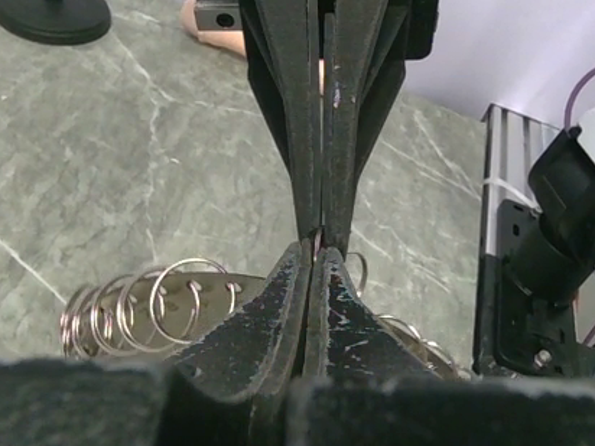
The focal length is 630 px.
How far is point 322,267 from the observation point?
4.97 inches

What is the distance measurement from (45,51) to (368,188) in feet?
1.09

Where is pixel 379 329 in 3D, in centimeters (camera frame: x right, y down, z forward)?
(1.2, 1.6, 9.4)

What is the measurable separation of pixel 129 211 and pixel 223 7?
31.3 centimetres

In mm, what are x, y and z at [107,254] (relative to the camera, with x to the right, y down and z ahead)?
(-133, 22, 454)

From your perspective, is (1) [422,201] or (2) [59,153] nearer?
(2) [59,153]

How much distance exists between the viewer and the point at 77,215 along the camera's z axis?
472mm

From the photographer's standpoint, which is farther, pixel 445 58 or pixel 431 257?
pixel 445 58

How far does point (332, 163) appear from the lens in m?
0.15

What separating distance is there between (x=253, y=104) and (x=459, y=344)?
308mm

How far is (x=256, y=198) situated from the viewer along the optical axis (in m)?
0.53

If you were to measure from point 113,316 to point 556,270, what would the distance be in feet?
1.11

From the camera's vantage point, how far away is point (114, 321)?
38.4cm

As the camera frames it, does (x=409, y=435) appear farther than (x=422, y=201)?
No

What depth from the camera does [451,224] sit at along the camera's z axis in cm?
57.8

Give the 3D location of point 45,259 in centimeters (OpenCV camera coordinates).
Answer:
(-17.1, 2.4, 43.9)

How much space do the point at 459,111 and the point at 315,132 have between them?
0.67 meters

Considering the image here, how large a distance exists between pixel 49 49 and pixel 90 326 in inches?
12.89

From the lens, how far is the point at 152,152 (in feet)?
1.77

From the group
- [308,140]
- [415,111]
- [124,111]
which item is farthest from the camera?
[415,111]

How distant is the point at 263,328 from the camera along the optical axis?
9.4cm

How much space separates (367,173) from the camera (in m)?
0.60

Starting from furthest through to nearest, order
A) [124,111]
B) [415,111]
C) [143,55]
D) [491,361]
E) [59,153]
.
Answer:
[415,111] → [143,55] → [124,111] → [59,153] → [491,361]
